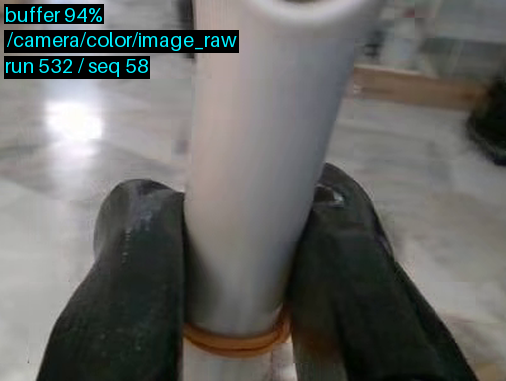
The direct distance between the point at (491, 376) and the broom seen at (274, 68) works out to 1137 millimeters.
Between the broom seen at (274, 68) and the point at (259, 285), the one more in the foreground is the broom seen at (274, 68).
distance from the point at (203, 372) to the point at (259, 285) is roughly 23 millimeters
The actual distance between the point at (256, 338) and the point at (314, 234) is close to 26 millimeters.
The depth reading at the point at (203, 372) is 93 millimeters.
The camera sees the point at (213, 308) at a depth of 86 millimeters.
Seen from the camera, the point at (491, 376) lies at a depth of 1041 millimeters.
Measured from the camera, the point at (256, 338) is 94 millimeters away.
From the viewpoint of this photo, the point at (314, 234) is 80 millimeters away.
